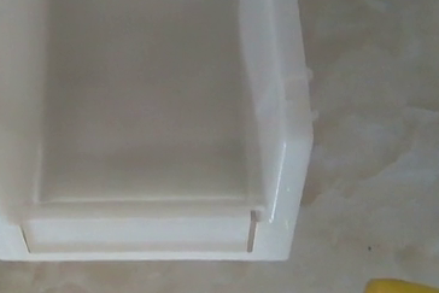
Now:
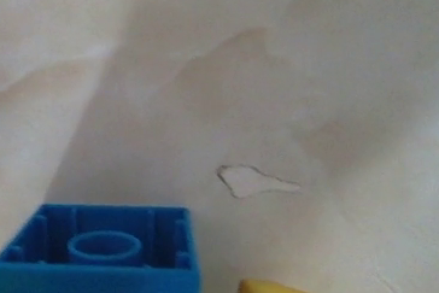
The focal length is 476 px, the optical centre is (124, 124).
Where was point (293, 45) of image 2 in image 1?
out of view
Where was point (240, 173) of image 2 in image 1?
out of view
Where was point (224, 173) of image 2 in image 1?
out of view
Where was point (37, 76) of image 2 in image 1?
out of view
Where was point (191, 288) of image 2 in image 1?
out of view
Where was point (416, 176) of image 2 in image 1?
out of view
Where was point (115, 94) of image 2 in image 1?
out of view
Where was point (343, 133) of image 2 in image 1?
out of view
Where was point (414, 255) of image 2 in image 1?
out of view
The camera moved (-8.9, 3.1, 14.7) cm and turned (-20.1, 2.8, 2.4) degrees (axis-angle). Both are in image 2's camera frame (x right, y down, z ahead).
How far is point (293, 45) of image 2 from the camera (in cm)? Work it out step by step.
Match in image 1: out of view, so can't triangulate
Depth ≈ 9.4 cm
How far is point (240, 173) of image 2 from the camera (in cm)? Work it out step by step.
Match in image 1: out of view, so can't triangulate
Depth ≈ 9.8 cm
